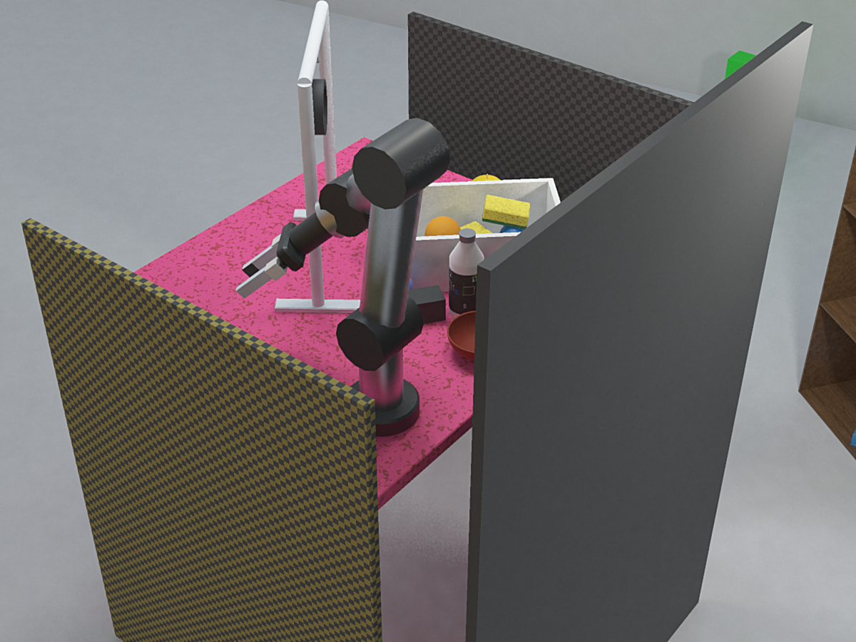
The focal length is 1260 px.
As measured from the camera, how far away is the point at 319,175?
2729 millimetres

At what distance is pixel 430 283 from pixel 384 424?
41.6 cm

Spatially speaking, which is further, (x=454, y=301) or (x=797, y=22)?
(x=797, y=22)

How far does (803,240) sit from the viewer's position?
415.5 centimetres

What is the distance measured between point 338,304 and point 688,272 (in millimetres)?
659

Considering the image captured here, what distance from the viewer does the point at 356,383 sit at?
6.938 feet

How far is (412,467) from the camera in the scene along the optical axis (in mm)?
2005

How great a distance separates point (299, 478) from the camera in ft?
6.586

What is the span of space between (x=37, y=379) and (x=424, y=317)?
1700 millimetres

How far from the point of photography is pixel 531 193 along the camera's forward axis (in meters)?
2.493

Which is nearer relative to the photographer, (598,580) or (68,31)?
(598,580)

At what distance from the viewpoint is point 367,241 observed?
1.869 m

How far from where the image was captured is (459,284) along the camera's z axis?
2.265m

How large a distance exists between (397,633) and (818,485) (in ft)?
3.863

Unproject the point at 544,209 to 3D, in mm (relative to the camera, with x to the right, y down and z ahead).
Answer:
(234, -224, 2518)

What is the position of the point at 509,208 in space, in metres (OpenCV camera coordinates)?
(0.158, -0.217, 2.426)
